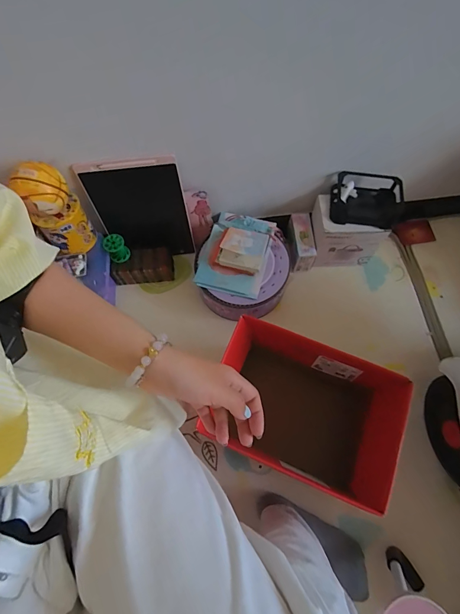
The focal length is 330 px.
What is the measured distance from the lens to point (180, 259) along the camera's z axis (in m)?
0.82

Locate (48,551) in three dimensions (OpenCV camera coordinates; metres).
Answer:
(-0.164, 0.221, 0.302)

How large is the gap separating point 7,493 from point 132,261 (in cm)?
56.5

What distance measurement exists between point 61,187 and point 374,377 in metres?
0.62

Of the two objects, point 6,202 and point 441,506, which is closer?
point 6,202

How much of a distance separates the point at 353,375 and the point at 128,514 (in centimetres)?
41.5

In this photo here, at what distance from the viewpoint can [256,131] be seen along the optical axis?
60.5cm

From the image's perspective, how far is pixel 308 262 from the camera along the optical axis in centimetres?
76.2

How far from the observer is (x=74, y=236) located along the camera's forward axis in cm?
65.8

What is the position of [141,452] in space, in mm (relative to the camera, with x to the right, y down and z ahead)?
(-85, 141, 321)

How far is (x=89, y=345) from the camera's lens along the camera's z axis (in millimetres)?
290

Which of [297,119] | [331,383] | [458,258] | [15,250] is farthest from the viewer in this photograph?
[458,258]

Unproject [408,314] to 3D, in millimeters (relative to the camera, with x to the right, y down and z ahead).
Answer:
(403, 18, 748)

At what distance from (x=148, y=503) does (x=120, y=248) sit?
1.845 feet

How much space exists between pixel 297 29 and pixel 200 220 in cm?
38.8

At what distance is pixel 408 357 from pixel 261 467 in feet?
1.35

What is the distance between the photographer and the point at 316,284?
2.641ft

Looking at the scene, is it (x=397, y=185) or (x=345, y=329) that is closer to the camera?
(x=397, y=185)

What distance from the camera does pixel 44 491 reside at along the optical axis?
0.29m

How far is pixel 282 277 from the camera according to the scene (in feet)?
2.33

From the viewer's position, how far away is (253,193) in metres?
0.74

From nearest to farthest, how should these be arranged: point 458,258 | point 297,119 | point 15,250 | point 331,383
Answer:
point 15,250, point 297,119, point 331,383, point 458,258
